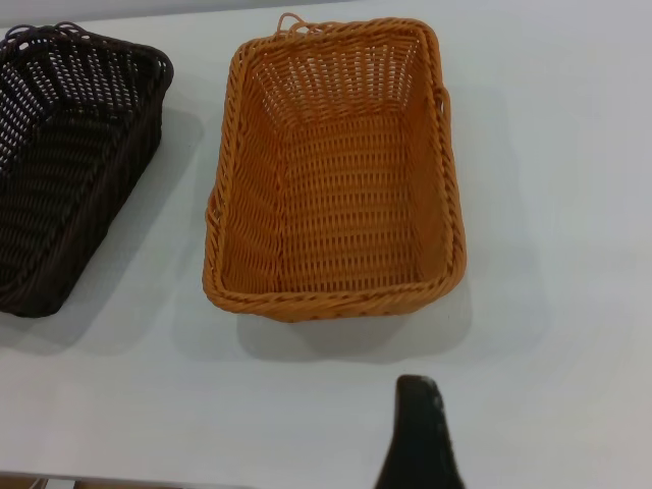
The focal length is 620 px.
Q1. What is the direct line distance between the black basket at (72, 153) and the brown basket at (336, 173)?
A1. Roughly 10.9 inches.

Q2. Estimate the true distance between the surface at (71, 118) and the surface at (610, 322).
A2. Roughly 22.0 inches.

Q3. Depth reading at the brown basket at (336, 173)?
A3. Roughly 22.8 inches.

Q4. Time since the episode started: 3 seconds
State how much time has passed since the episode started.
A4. 3 seconds

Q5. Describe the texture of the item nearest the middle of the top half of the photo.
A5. It has a woven, wicker-like texture.

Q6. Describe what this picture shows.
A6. Two empty woven containers, one orange-brown and one black, sit on a white surface, with a dark, blurry gripper part at the bottom edge.

